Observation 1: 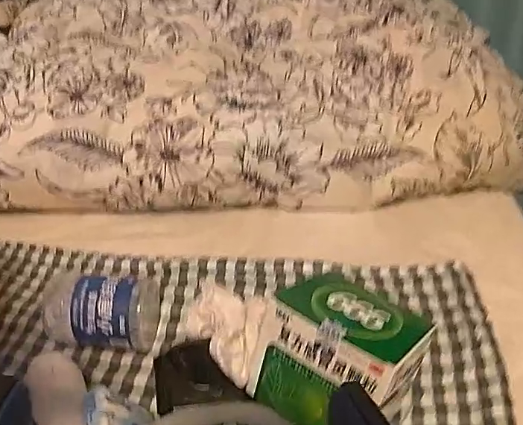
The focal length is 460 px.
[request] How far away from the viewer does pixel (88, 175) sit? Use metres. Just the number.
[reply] 0.514
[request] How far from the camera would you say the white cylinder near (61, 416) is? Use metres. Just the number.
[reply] 0.257
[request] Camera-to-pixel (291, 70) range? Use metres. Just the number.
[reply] 0.578
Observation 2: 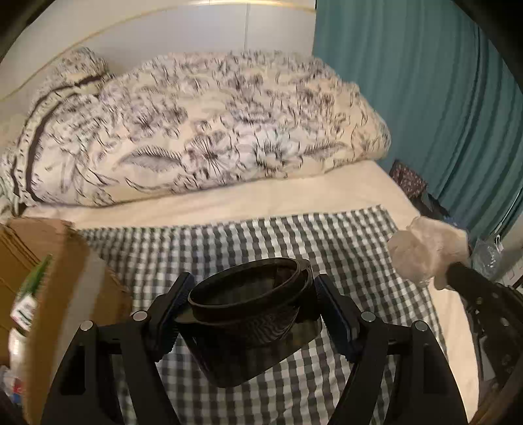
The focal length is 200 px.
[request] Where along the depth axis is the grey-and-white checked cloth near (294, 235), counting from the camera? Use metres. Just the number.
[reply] 0.302
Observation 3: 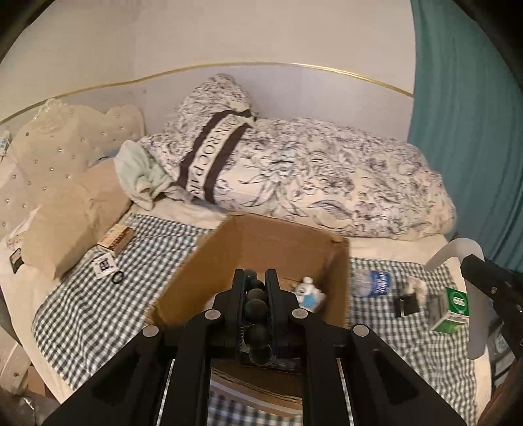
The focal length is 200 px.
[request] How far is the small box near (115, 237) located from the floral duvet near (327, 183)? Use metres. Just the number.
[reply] 0.627
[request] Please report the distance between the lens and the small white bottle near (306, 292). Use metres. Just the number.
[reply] 0.355
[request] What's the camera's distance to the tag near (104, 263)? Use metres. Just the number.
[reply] 0.421
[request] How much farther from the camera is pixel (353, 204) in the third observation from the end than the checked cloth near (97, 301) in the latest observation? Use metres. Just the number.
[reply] 0.210
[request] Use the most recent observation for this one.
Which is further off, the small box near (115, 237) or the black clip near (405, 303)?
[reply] small box
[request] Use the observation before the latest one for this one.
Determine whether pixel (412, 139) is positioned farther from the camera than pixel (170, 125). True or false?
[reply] true
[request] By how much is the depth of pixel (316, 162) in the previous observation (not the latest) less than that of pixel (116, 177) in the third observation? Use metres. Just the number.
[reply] 0.207
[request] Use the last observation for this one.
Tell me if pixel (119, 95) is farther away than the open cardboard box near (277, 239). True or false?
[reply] true
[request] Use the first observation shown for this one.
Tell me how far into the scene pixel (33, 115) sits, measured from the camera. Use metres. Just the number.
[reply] 0.512
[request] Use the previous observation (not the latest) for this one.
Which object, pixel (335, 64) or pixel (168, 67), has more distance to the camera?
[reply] pixel (335, 64)
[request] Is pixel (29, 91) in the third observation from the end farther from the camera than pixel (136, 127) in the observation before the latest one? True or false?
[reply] true
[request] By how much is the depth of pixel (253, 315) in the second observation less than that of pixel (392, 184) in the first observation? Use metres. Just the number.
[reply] 0.459
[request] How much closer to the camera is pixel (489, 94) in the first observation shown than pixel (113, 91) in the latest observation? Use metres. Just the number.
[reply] 0.440
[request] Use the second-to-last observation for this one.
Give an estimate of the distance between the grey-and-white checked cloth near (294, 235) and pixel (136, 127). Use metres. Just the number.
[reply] 0.344
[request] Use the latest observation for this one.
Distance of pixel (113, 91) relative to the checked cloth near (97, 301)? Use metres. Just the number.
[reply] 1.574
